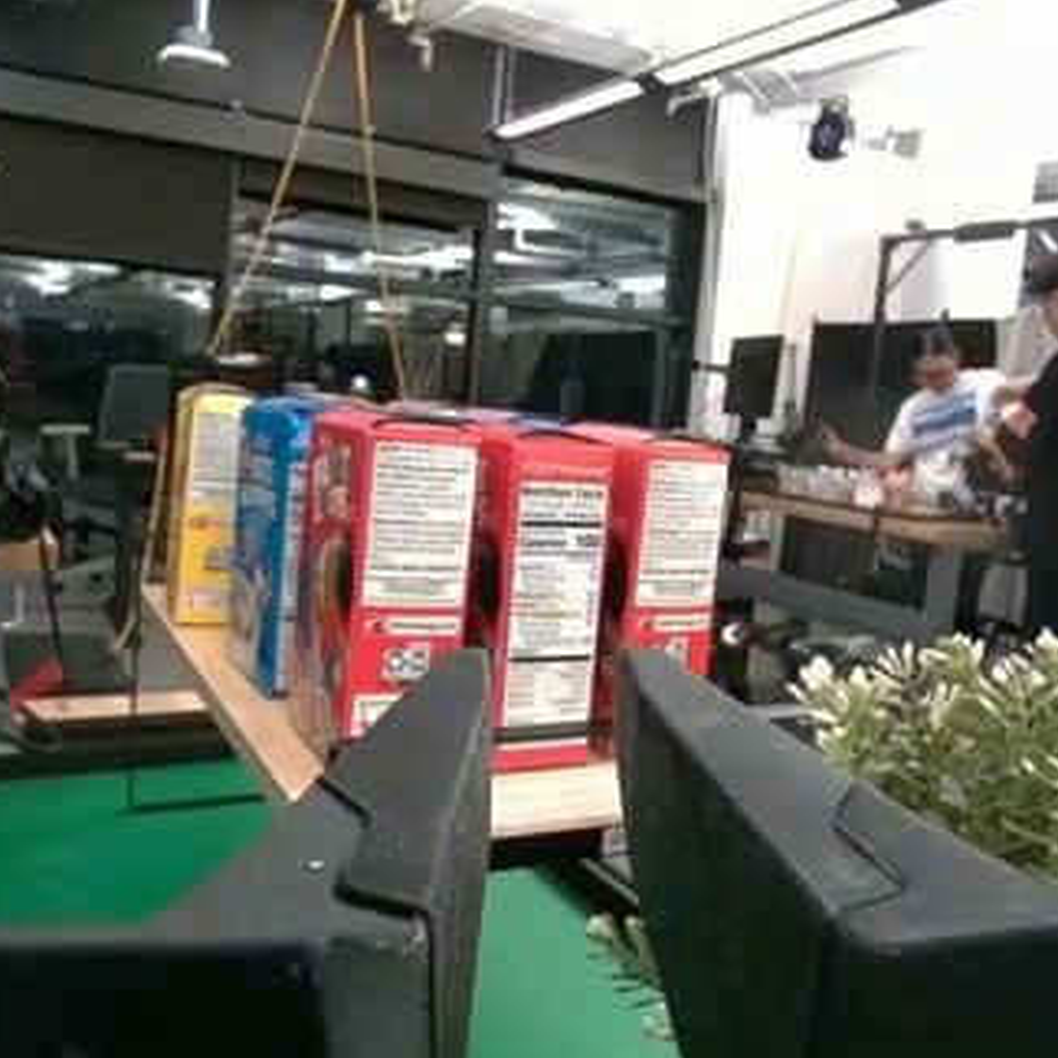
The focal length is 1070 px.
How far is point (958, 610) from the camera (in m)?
3.19
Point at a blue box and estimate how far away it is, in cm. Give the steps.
Location: (273, 417)
Endpoints: (247, 672), (288, 397)
Size in the image = √((288 − 247)² + (672 − 397)²) = 278 px
Real size ≈ 12.3 cm
Distance from the camera = focal length × real size ÷ size in the image = 1070 × 12.3 ÷ 278 = 47.3 cm
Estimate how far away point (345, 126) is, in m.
4.82
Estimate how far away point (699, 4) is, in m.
4.44
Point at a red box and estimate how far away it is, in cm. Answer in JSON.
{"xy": [391, 466], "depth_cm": 34.7}
